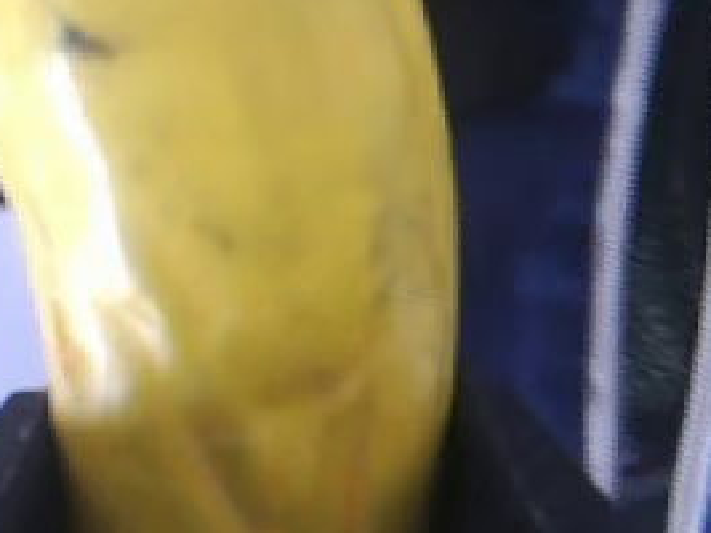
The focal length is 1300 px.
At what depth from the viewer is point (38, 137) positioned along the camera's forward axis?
0.091 m

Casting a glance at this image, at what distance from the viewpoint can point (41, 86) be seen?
0.089 m

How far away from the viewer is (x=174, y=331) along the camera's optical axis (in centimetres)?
9.3

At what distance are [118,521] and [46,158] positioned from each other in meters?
0.028

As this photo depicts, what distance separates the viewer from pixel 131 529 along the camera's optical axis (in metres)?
0.099

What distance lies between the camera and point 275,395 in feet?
0.314

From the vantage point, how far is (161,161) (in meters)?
0.090

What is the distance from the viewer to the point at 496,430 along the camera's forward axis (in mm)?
107

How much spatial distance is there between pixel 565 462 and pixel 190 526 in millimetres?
29

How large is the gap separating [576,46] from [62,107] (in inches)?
6.94

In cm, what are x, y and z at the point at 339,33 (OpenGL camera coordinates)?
(-0.1, 1.6, -9.1)

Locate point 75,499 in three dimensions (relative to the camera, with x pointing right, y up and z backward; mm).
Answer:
(-22, -18, -103)

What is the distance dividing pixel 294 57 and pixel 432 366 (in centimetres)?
2.7

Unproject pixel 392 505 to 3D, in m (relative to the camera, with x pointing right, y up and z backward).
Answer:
(0.003, -0.018, -0.102)

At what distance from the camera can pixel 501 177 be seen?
0.262m

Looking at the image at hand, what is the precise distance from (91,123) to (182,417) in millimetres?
22

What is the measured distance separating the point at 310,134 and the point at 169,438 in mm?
25

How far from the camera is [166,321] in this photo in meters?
0.093
